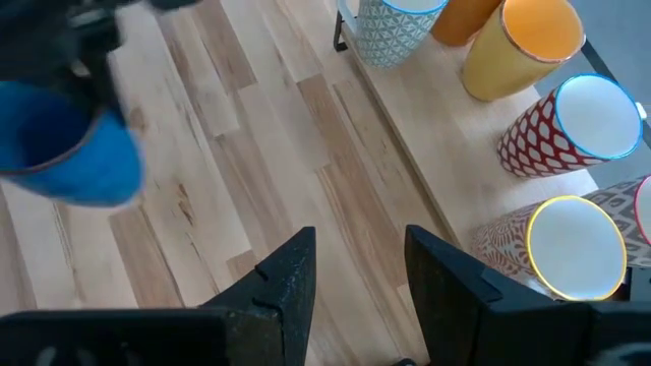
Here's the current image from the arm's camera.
Which of the blue-rimmed mug at x=392, y=24 and the yellow-rimmed white mug at x=552, y=244 is the closer one to the gripper's fingertips?
Answer:
The yellow-rimmed white mug.
Looking at this image, which object is farther from the gripper's fingertips: the red-patterned mug at x=577, y=131 or the blue mug at x=71, y=159?
Answer:
The red-patterned mug.
